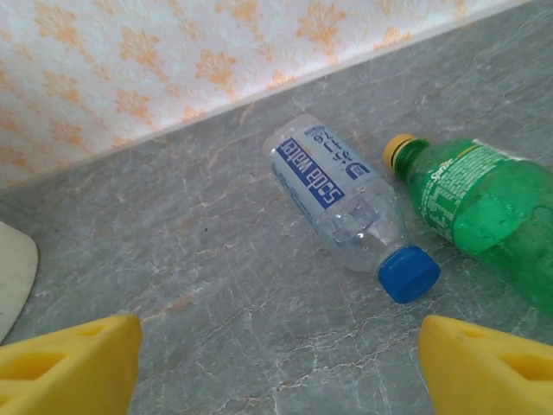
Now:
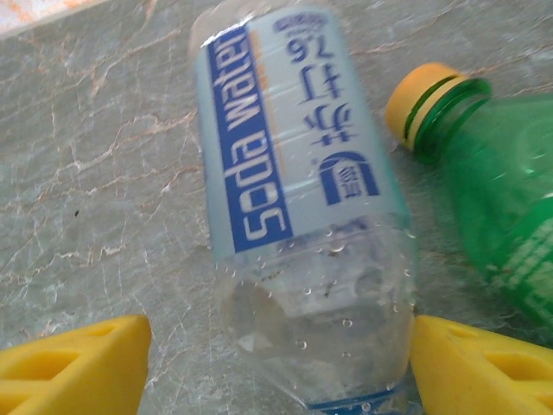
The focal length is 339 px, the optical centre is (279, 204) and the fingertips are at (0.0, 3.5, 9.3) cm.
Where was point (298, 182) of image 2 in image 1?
[339, 178]
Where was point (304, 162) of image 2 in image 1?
[339, 171]
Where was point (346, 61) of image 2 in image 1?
[338, 138]
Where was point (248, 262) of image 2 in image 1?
[331, 210]
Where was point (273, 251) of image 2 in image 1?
[337, 202]
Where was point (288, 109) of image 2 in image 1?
[324, 157]
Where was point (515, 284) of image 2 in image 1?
[426, 209]
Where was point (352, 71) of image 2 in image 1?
[342, 141]
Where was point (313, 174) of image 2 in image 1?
[344, 173]
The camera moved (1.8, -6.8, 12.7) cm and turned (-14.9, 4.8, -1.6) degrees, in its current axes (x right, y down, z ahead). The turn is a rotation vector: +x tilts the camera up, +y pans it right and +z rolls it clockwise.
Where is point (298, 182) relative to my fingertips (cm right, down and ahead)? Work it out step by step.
Match in image 1: (339, 178)
Lens distortion: small
With the camera's turn undone = (339, 178) rotated by (14.9, -4.8, 1.6) degrees = (314, 88)
Shift in y = 88 - 182 = -94 px
Pixels from centre = 88 - 204 = -116 px
Depth = (focal length × move down - pixels from centre × move ahead) / shift = (339 × (-6.8) - (-116) × 12.7) / (-94) = (-2305.2 - (-1473.2)) / (-94) = -832 / (-94) = 8.9 cm
Right of the camera = (x - centre x) × depth / focal length = (298 - 279) × 8.9 / 339 = 0.5 cm
Down from the camera = (y - centre y) × depth / focal length = (182 - 204) × 8.9 / 339 = -0.6 cm
Offset = (right, down, depth) - fingertips = (0.5, -0.6, 8.9) - (0.0, 3.5, 9.3) = (0.5, -4.1, -0.4) cm
Is that point where the fingertips would close? no
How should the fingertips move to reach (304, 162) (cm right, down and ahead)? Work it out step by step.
Match in image 1: (339, 171)
Lens distortion: small
With the camera's turn undone = (339, 171) rotated by (14.9, -4.8, 1.6) degrees = (315, 80)
Shift in y = 80 - 162 = -82 px
Pixels from centre = 80 - 204 = -124 px
Depth = (focal length × move down - pixels from centre × move ahead) / shift = (339 × (-6.8) - (-124) × 12.7) / (-82) = (-2305.2 - (-1574.8)) / (-82) = -730.4 / (-82) = 8.9 cm
Right of the camera = (x - centre x) × depth / focal length = (304 - 279) × 8.9 / 339 = 0.7 cm
Down from the camera = (y - centre y) × depth / focal length = (162 - 204) × 8.9 / 339 = -1.1 cm
Offset = (right, down, depth) - fingertips = (0.7, -1.1, 8.9) - (0.0, 3.5, 9.3) = (0.7, -4.6, -0.4) cm
Is that point where the fingertips would close? no
